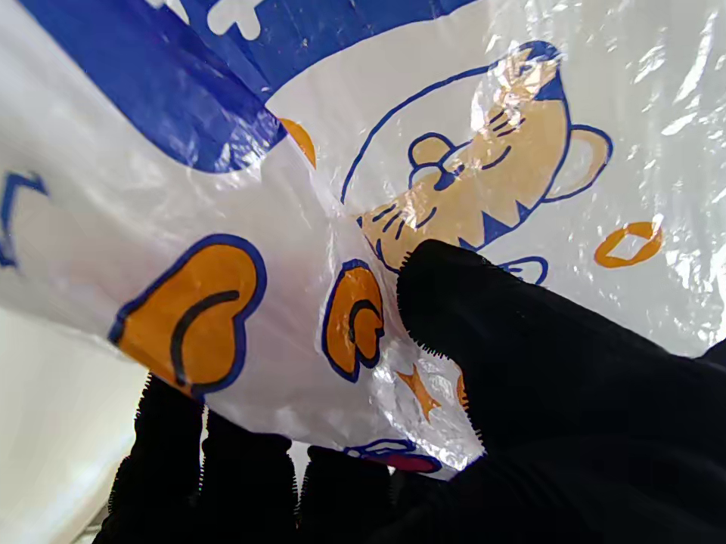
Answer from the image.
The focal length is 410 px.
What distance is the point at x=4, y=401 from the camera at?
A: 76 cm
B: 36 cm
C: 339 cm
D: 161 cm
B: 36 cm
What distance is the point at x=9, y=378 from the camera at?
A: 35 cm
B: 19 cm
A: 35 cm
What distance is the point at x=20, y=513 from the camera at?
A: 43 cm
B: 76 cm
A: 43 cm
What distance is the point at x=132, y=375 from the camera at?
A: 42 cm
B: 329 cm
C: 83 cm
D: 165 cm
A: 42 cm
